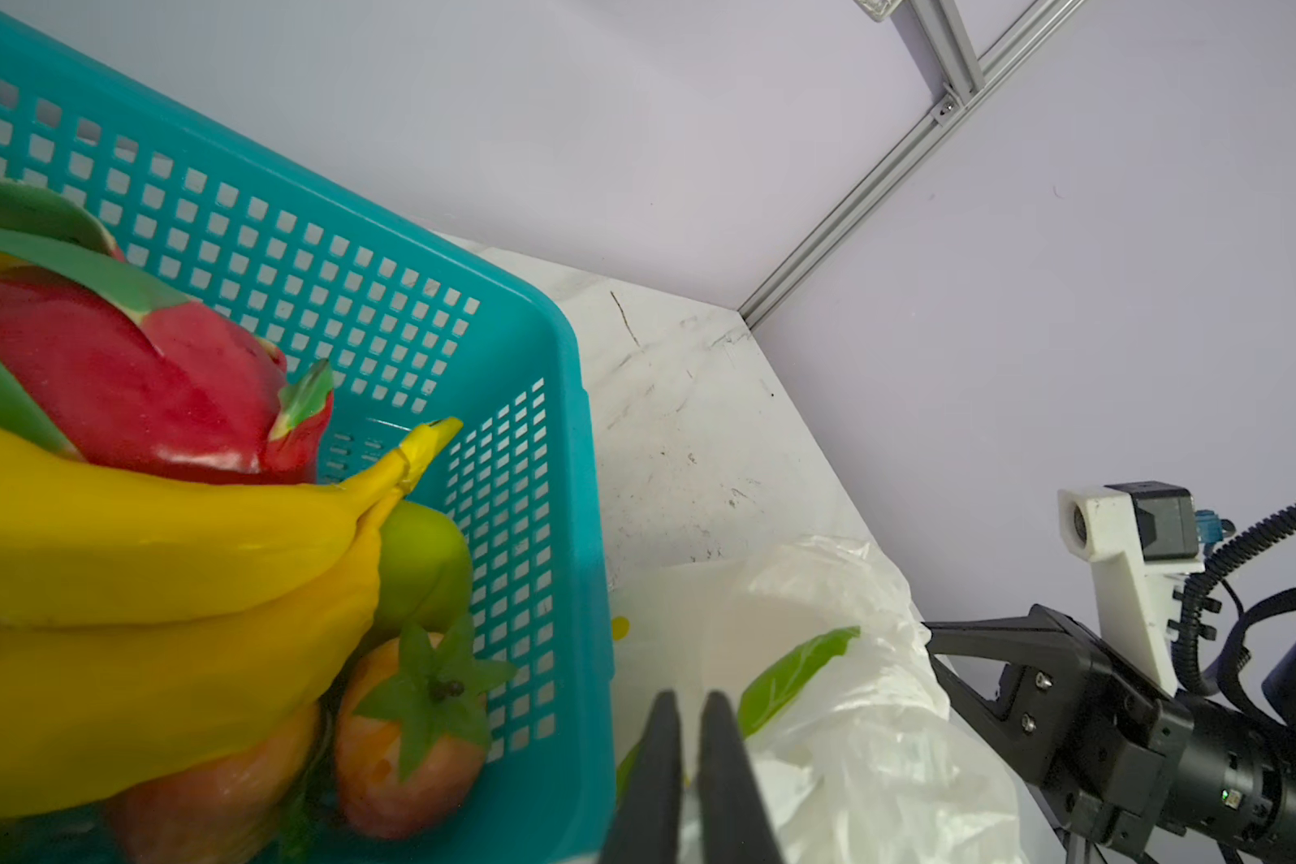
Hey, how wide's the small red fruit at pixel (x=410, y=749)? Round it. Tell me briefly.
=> Approximately 5 centimetres.
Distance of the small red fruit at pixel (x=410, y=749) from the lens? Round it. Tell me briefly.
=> 17 centimetres or so.
